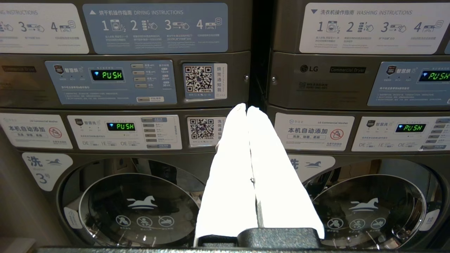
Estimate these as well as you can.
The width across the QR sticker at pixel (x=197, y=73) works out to 63 millimeters.
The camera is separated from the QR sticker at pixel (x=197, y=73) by 528 millimeters.
